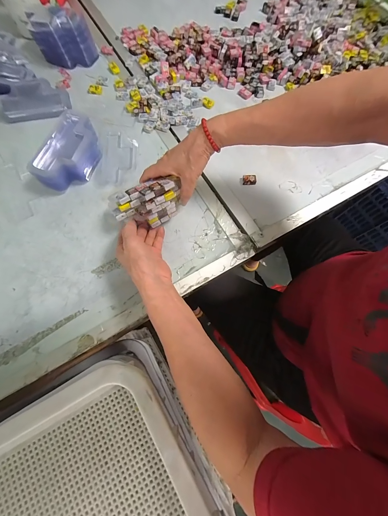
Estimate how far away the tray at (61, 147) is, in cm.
38.6
